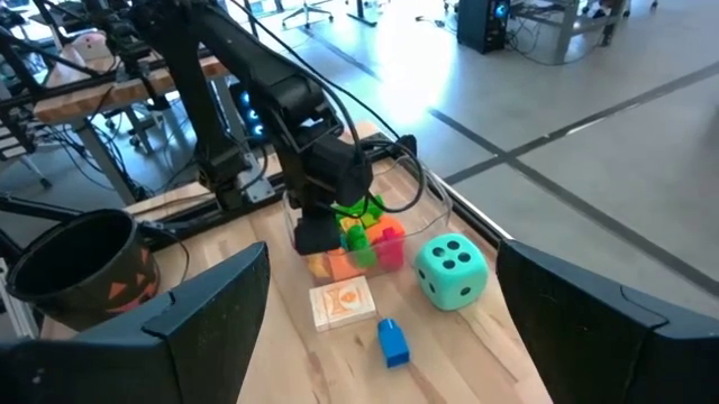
**From this photo, how wide is the light-blue block seen at (451, 263) in centimetres? Reply in plain English.**
Looks like 10 centimetres.

**Give an estimate of the distance between the light-blue block seen at (451, 263) and the blue block seen at (393, 342). Measure in centimetres. Reply in plain English.**
Roughly 13 centimetres.

